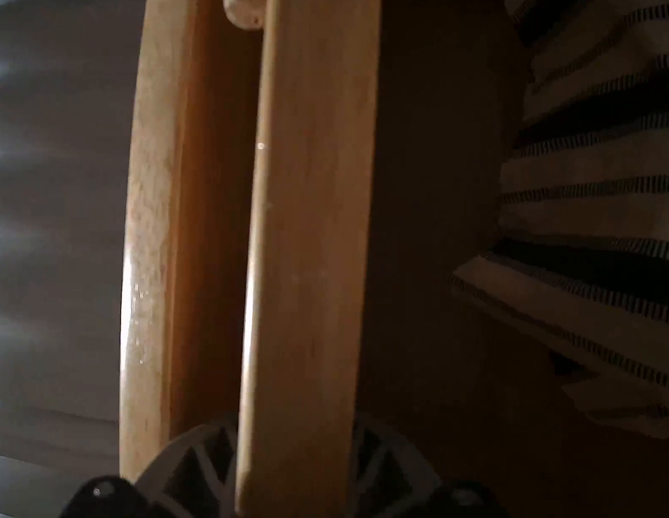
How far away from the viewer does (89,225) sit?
0.93 meters

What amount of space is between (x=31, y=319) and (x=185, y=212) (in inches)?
43.51

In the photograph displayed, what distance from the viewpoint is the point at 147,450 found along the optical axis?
8.6cm

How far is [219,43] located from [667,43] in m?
0.13

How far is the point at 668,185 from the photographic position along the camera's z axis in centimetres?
11.1

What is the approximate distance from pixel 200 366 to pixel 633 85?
16.0cm

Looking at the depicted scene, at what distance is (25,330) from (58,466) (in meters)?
0.35

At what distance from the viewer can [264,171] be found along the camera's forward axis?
6.3 cm

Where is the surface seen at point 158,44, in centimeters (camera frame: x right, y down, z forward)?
(-4.0, -5.1, 9.1)

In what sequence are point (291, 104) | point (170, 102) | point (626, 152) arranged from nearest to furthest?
point (291, 104)
point (170, 102)
point (626, 152)

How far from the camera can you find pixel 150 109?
9.0cm

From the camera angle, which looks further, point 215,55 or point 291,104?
point 215,55

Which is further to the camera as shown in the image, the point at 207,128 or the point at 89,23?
the point at 89,23

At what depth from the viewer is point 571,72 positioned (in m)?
0.16

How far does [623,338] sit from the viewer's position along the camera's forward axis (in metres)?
0.12

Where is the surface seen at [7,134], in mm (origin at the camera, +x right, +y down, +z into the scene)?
(-835, -337, 925)

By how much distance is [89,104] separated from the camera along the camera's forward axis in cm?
91.7
